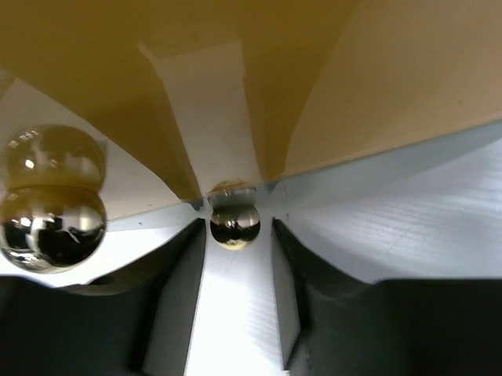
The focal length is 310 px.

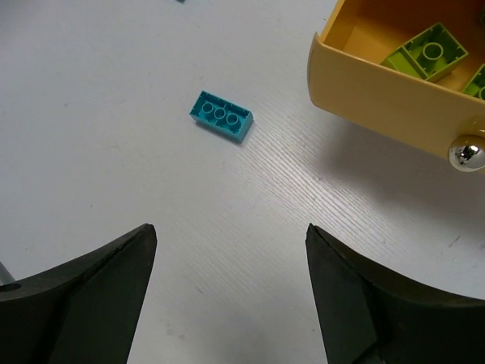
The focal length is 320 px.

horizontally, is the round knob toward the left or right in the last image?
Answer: right
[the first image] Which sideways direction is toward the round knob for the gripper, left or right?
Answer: left
